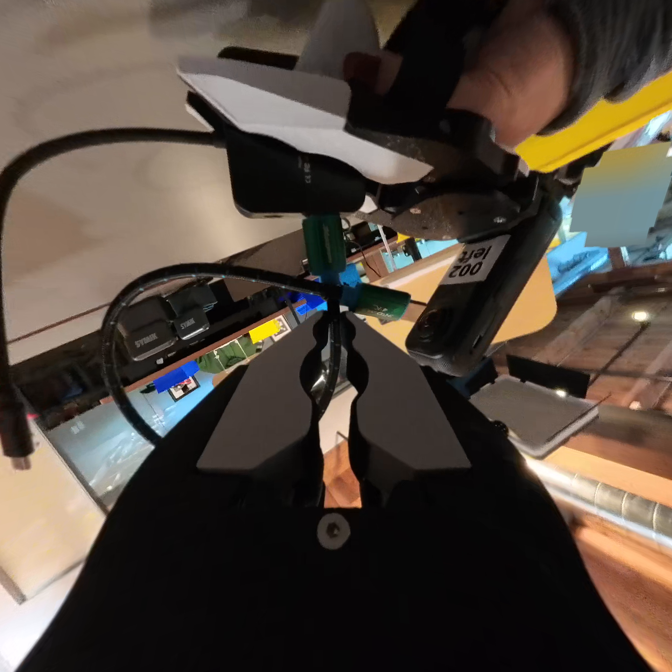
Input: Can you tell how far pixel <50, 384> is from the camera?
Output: Approx. 3092 millimetres
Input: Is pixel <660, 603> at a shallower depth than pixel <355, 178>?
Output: No
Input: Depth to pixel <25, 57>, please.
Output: Approx. 95 millimetres
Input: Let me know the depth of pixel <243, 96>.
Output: Approx. 103 millimetres
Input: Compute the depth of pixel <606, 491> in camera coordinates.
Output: Approx. 1680 millimetres
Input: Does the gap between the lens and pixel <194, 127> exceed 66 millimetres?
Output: Yes
